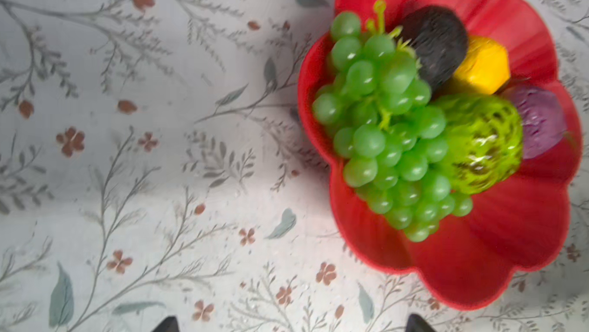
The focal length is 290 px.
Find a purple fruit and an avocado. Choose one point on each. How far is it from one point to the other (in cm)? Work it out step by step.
Purple fruit: at (536, 103), depth ~ 22.5 cm
Avocado: at (432, 26), depth ~ 20.9 cm
Difference across the image ~ 10.0 cm
Depth difference = 22.5 - 20.9 = 1.6 cm
Total distance = sqrt(difference across the image**2 + depth difference**2) = sqrt(10.0**2 + 1.6**2) = 10.1 cm
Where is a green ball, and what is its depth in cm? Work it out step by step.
Location: (346, 26)
Edges: (330, 28), (360, 21)
Apparent size = sqrt((360 - 330)**2 + (28 - 21)**2) = 31 px
True size ~ 1.9 cm
Distance = focal length * true size / apparent size = 290 * 1.9 / 31 = 17.8 cm
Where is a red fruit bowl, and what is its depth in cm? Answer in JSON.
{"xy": [510, 236], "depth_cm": 24.3}
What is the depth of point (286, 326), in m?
0.21
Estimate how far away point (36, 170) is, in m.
0.18
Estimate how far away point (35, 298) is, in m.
0.17
